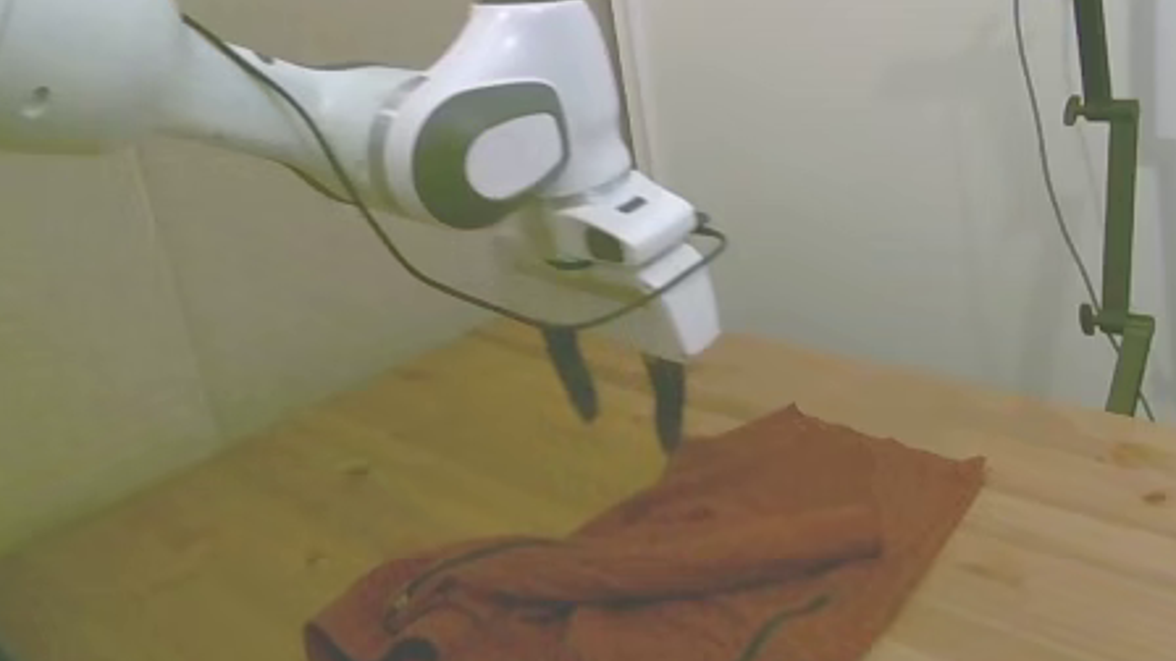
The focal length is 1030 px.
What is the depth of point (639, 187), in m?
0.717
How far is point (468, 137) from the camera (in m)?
0.597
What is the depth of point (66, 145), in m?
0.461
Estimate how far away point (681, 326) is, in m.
0.688
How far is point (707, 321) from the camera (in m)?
0.706
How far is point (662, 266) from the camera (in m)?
0.683
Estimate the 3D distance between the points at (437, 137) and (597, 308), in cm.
20.3
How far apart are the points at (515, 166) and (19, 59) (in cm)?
26.4
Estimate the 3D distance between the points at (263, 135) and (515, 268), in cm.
22.3
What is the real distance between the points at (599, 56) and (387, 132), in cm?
14.8
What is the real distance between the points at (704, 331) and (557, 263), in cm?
11.5
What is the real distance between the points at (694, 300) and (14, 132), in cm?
39.8
